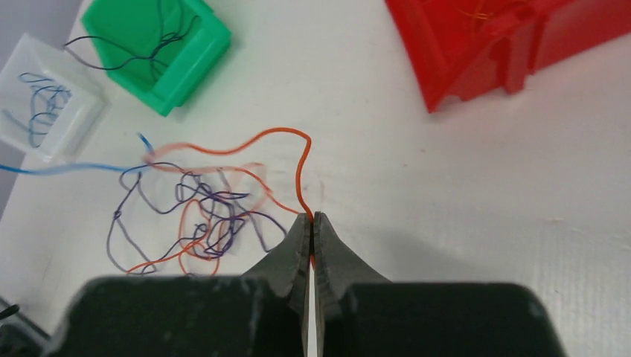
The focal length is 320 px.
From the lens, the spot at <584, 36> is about 18.3 centimeters away.
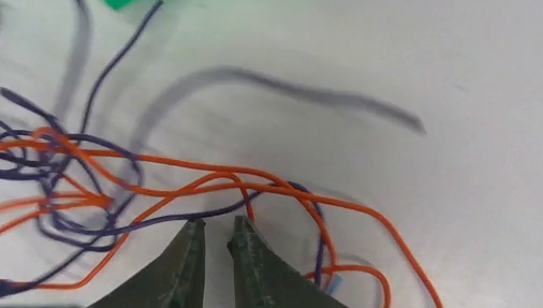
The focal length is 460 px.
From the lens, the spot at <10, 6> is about 17.0 centimeters away.
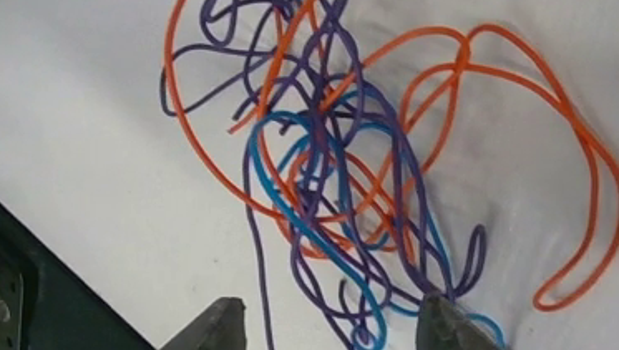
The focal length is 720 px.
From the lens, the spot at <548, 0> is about 18.1 centimeters away.
